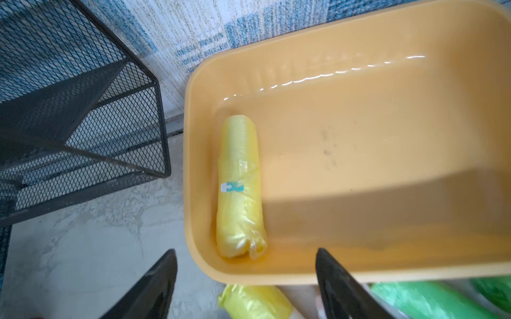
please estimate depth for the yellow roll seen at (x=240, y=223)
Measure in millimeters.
approximately 184 mm
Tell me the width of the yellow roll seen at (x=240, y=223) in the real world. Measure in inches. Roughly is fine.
approximately 2 in
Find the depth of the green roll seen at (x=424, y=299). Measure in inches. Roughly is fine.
approximately 6 in
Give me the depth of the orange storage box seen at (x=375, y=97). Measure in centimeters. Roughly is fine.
approximately 24 cm
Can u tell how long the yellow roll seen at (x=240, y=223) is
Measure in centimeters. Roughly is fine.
approximately 15 cm
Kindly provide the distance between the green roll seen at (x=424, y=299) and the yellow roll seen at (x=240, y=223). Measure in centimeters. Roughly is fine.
approximately 17 cm
